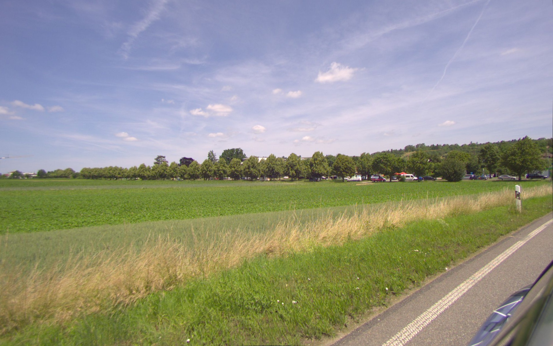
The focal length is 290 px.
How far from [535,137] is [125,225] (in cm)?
9530

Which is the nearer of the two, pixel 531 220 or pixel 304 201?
pixel 531 220

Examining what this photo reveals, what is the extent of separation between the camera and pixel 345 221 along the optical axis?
1299 cm

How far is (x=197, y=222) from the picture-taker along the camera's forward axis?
13809mm

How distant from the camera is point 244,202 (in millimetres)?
29370

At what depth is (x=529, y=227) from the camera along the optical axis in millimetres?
7540

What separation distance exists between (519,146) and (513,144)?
1.50m

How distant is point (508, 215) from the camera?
8.64 m

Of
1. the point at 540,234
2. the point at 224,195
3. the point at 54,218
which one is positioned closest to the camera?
the point at 540,234

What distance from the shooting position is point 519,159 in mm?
71150

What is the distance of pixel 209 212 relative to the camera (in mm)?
18885

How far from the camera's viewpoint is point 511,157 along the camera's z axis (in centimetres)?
7268

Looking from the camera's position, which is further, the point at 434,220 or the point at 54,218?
the point at 54,218

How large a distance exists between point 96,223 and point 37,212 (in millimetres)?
8668

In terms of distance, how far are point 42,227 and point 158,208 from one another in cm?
928

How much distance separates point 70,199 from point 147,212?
51.3 feet

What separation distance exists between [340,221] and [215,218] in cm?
623

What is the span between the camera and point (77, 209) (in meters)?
22.4

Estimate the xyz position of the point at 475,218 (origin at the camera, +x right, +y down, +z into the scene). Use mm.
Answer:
(5670, 1306, 8003)

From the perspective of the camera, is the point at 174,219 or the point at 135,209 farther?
the point at 135,209

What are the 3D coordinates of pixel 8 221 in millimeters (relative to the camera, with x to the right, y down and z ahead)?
(-14837, 2759, 16038)

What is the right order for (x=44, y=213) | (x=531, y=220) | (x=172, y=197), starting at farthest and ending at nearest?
1. (x=172, y=197)
2. (x=44, y=213)
3. (x=531, y=220)

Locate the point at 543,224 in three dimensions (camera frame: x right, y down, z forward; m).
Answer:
(7.51, 1.45, 7.93)
